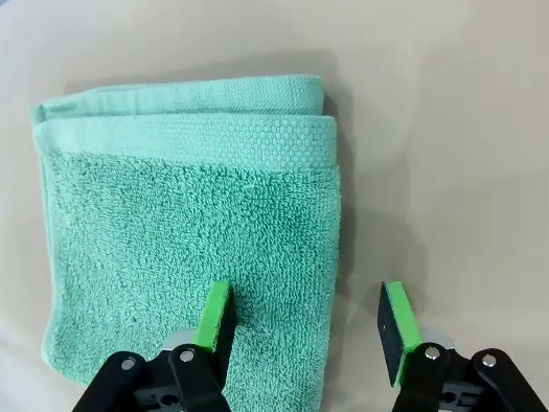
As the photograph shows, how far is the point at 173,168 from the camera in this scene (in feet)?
0.492

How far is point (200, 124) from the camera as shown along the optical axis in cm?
13.8

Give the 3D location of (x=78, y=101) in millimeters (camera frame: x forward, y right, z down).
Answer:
(168, -99, -51)

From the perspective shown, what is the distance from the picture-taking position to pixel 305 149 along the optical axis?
125 mm

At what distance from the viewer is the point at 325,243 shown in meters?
0.133

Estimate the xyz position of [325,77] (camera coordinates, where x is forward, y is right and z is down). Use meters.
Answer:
(0.142, 0.020, -0.050)

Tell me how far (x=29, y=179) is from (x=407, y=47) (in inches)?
9.97

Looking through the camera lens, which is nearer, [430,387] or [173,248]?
[430,387]

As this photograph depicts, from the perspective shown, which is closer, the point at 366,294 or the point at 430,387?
the point at 430,387

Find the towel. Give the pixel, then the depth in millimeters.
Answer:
(191, 221), 152 millimeters

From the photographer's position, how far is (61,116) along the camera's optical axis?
17.3 centimetres

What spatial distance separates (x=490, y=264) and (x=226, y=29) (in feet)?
0.486

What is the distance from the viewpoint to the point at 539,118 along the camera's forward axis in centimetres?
11.3

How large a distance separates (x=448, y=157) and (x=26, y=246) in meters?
0.293

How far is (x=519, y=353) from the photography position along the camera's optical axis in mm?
132

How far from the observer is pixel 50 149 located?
17.7 centimetres

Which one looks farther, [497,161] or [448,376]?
[497,161]

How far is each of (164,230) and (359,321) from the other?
0.093m
